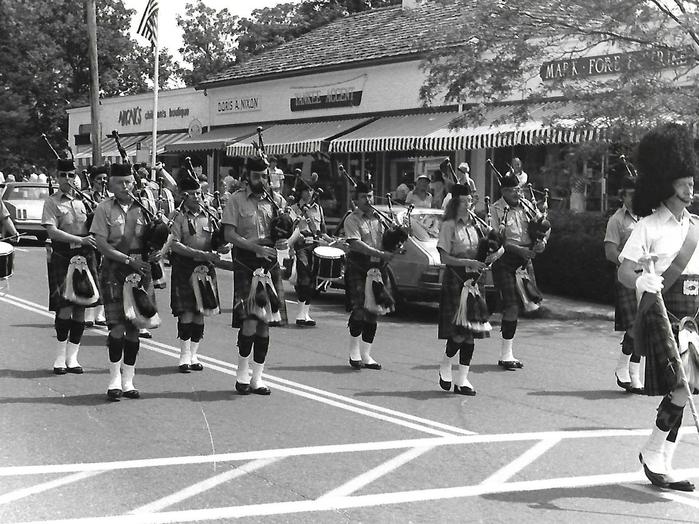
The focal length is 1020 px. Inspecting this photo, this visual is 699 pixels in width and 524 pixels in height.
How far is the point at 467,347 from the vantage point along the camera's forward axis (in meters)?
8.85

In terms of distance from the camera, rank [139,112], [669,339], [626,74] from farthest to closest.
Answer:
[139,112]
[626,74]
[669,339]

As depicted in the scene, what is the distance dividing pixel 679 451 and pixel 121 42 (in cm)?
5481

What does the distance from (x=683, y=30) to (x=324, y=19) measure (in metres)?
39.0

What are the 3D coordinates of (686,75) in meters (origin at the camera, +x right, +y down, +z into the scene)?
(5.28, -2.94, 16.09)

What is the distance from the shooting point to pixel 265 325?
8578mm

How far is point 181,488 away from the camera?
577 centimetres

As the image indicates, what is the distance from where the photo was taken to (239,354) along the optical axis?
8.85 m

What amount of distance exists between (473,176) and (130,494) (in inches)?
816

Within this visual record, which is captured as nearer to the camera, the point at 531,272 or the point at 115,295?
the point at 115,295

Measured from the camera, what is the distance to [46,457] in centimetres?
644

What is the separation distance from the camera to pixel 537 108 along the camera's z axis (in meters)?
19.8

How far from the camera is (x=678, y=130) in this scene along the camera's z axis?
19.7 ft

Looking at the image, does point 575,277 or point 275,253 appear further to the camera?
point 575,277

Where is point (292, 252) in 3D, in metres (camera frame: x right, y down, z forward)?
(-0.83, -0.14, 14.98)

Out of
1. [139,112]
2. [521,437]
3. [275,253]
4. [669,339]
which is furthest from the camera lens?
[139,112]

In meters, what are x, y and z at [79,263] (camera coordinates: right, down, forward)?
(-2.52, 0.02, 9.55)

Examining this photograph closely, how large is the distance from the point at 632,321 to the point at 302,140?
20.0 meters

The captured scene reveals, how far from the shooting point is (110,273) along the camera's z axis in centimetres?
826

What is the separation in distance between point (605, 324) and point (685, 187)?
9168 millimetres

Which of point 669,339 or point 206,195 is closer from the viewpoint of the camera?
point 669,339

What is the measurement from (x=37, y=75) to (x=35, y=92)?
3.37 feet

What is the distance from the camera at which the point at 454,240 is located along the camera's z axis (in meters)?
8.89
